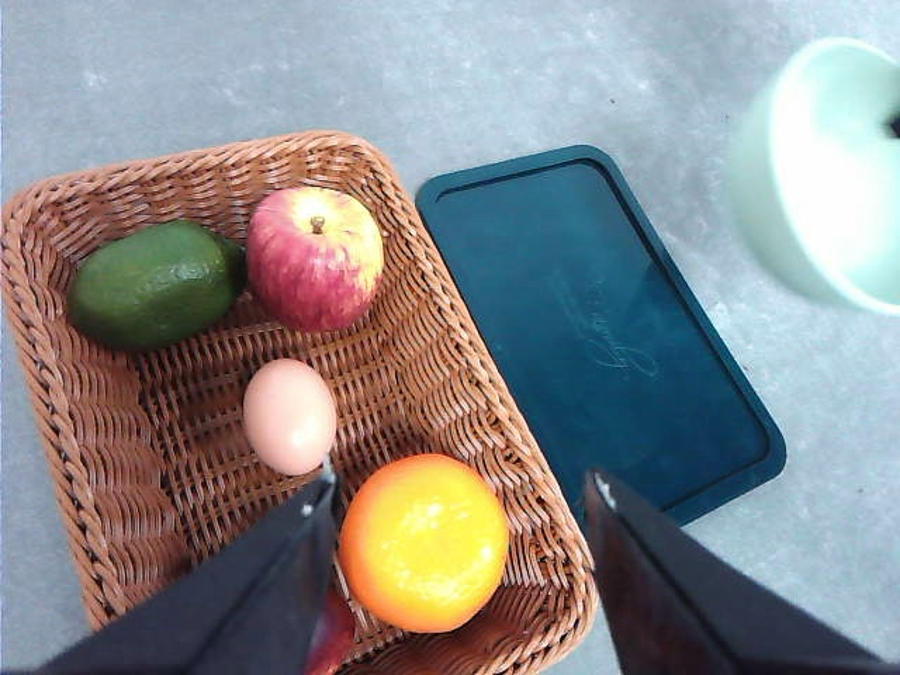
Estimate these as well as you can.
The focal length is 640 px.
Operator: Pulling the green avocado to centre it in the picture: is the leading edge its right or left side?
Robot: right
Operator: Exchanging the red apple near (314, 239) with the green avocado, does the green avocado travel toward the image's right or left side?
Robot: right
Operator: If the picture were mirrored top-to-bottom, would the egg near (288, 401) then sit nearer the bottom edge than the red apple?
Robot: no
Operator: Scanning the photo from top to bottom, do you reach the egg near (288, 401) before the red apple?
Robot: no
